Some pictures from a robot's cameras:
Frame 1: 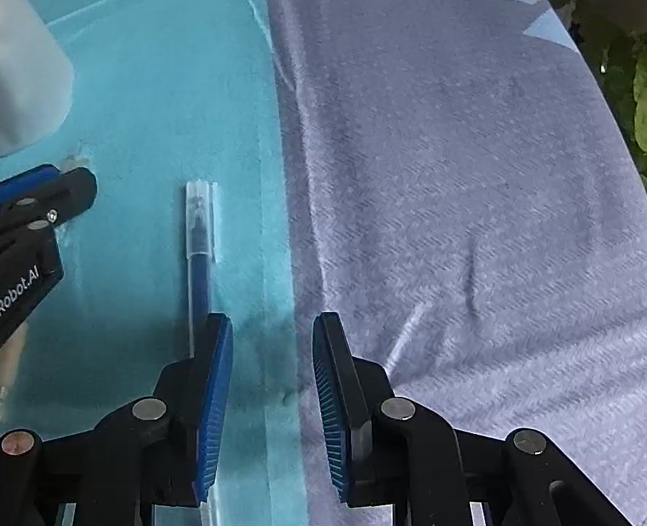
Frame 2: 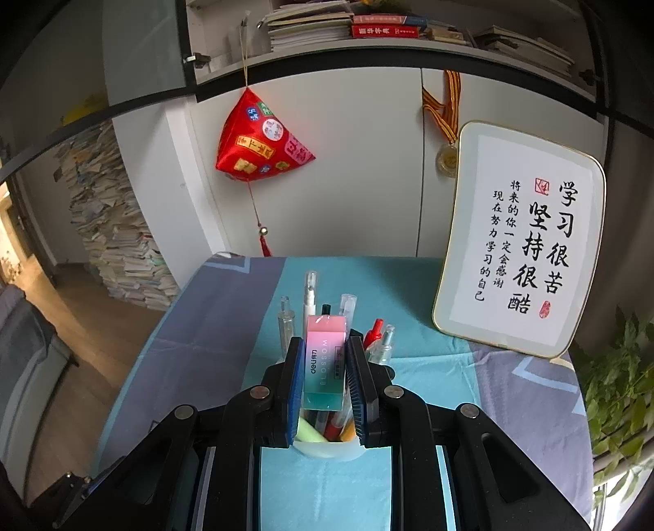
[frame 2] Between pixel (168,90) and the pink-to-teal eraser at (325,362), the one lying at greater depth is pixel (168,90).
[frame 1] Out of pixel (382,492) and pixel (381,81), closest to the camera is pixel (382,492).
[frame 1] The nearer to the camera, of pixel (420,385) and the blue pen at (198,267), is pixel (420,385).
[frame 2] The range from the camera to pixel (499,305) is 0.224 m.
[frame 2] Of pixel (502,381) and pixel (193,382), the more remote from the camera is pixel (193,382).
